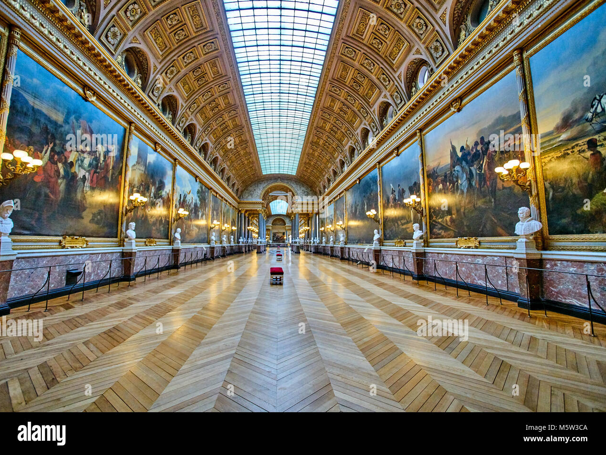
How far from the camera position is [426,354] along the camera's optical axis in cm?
320

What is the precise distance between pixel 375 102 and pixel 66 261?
685 inches

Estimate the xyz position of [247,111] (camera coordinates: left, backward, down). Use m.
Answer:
(5.36, -21.50, -11.13)

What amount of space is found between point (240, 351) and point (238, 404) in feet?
3.87

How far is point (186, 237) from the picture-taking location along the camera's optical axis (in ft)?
55.8

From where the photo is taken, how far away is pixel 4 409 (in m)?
2.10

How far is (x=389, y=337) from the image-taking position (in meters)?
3.80

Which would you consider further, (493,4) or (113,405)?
(493,4)

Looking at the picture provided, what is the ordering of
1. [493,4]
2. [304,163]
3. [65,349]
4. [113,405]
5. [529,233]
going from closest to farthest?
[113,405] < [65,349] < [529,233] < [493,4] < [304,163]

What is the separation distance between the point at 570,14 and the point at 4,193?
1461cm

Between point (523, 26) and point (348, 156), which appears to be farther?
point (348, 156)

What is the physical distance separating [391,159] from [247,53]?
41.1 ft

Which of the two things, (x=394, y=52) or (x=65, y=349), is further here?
(x=394, y=52)

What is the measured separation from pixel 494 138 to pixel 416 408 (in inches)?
337

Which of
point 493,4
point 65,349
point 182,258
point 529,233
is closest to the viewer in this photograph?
point 65,349

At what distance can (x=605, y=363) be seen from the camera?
9.99 ft

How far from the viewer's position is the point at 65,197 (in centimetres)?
723

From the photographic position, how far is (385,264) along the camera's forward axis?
1424 centimetres

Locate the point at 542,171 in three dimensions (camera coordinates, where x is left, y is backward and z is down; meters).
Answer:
(-6.29, -5.94, -1.48)

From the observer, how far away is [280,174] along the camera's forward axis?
4008cm

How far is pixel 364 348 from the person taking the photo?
336cm

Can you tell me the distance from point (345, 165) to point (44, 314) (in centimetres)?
2386

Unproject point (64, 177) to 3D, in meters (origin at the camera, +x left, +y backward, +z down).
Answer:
(7.64, -7.18, -1.60)
